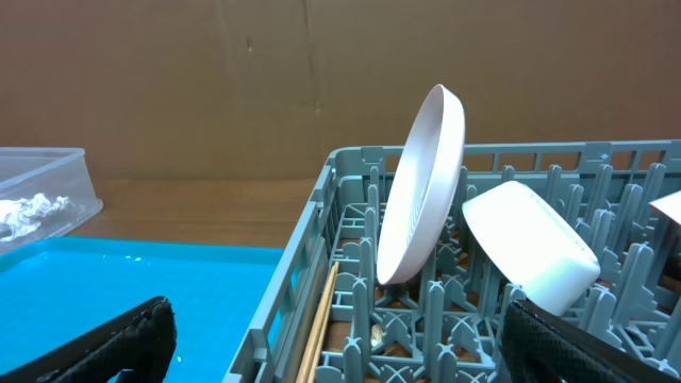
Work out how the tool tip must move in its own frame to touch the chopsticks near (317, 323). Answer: 0.7 inches to the left; 6.1 inches down; 5.9 inches forward
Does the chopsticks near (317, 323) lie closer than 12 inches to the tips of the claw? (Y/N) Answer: Y
